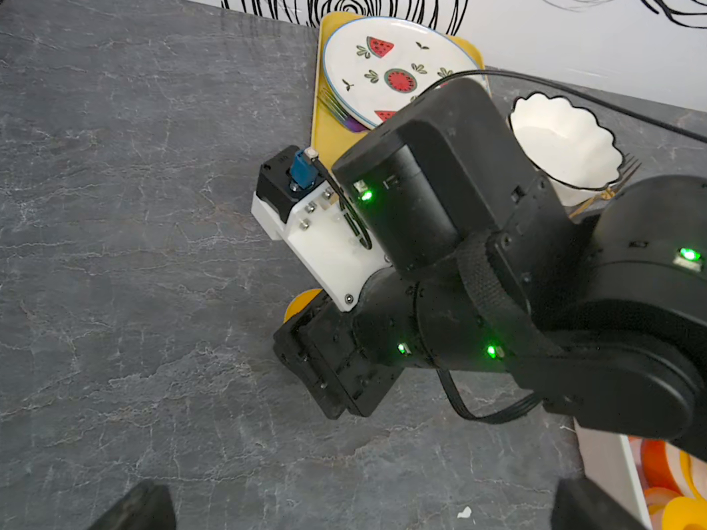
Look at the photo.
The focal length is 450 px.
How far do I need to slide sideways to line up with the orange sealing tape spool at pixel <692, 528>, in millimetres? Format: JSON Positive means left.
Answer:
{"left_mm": -228}
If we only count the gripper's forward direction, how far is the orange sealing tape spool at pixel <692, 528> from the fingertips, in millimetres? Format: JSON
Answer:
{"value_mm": 129}
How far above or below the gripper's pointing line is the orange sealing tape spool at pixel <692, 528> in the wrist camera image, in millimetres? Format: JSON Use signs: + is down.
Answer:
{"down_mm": 213}
